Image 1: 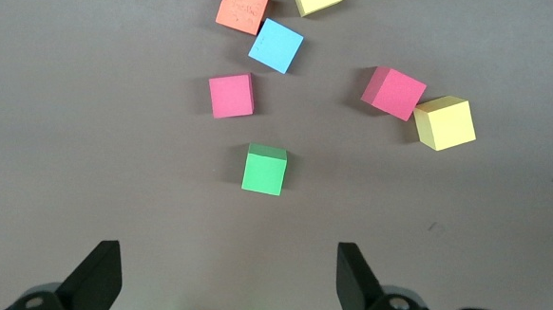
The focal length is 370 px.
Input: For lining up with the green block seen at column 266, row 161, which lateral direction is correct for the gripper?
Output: right
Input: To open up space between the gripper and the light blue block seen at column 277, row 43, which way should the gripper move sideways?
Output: left
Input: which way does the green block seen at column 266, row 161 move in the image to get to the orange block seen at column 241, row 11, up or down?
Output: up
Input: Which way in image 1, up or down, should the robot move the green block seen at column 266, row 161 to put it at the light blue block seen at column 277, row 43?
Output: up
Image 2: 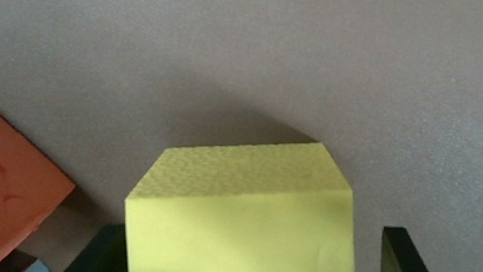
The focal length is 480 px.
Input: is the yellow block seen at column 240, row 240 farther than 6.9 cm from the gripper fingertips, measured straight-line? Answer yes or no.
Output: No
